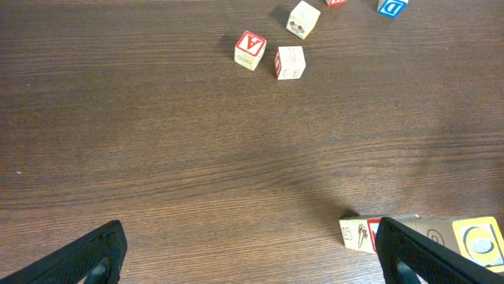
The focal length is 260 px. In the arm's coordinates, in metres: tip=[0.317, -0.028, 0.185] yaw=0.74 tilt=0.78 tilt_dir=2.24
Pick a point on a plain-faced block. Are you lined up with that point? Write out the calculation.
Plain-faced block: pixel (289, 57)
Spot straight below the gripper: (237, 228)
Gap right in the image ~ 0.058 m
Gap up in the image ~ 0.200 m
Image right, in the arm's axes = (cos(yaw), sin(yaw)) = (cos(0.74), sin(0.74)) = (0.738, 0.674)
Image up, in the arm's axes = (-sin(yaw), cos(yaw)) = (-0.674, 0.738)
Move = gap right * image right + gap up * image up = 0.058 * (0.738, 0.674) + 0.200 * (-0.674, 0.738) = (-0.092, 0.187) m
Target = tip + move = (0.317, -0.028) + (-0.092, 0.187) = (0.225, 0.159) m
Length of the move = sqrt((-0.092)**2 + 0.187**2) = 0.208 m
Lined up (within 0.02 m)? 0.208 >= 0.02, so no
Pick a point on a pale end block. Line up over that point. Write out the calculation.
Pale end block: pixel (250, 46)
Spot straight below the gripper: (237, 228)
Gap right in the image ~ 0.009 m
Gap up in the image ~ 0.213 m
Image right, in the arm's axes = (cos(yaw), sin(yaw)) = (cos(0.74), sin(0.74)) = (0.738, 0.674)
Image up, in the arm's axes = (-sin(yaw), cos(yaw)) = (-0.674, 0.738)
Move = gap right * image right + gap up * image up = 0.009 * (0.738, 0.674) + 0.213 * (-0.674, 0.738) = (-0.137, 0.163) m
Target = tip + move = (0.317, -0.028) + (-0.137, 0.163) = (0.180, 0.135) m
Length of the move = sqrt((-0.137)**2 + 0.163**2) = 0.213 m
Lined up to begin with (within 0.02 m)? 0.213 >= 0.02, so no
